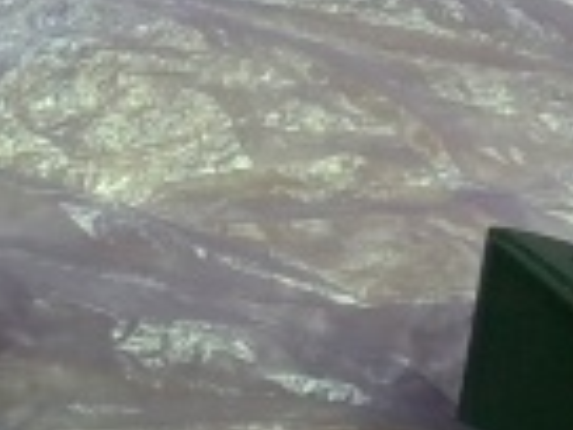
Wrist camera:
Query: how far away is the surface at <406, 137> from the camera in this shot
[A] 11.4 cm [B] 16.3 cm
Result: A
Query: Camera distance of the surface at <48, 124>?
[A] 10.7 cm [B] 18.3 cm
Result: A
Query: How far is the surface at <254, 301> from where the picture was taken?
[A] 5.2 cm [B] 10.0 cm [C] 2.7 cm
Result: B
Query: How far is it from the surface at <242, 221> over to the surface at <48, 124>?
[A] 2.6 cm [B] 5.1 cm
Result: A
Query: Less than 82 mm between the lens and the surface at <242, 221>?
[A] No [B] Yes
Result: A
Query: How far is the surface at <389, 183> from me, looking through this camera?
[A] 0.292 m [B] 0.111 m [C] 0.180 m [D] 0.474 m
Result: B
